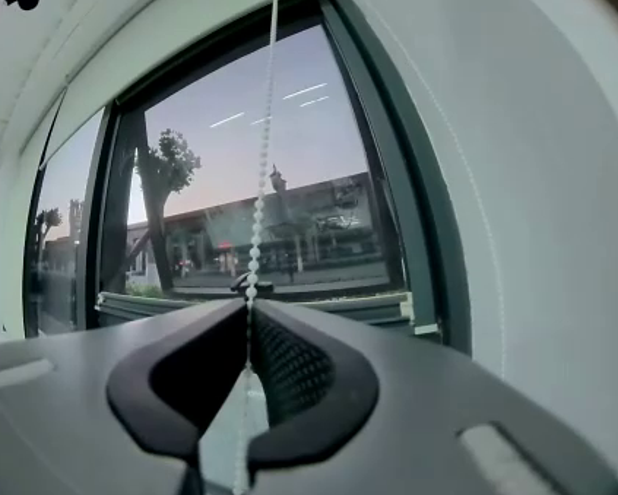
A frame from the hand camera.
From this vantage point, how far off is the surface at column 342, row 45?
33.7 cm
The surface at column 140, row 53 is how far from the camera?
44.5 cm
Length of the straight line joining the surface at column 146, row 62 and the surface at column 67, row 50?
111.3 cm
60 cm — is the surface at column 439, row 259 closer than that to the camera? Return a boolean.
True
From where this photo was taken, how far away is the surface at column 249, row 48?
43.7 cm
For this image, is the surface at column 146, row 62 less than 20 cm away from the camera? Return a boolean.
False
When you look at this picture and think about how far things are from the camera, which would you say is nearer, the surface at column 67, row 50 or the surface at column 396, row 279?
The surface at column 396, row 279
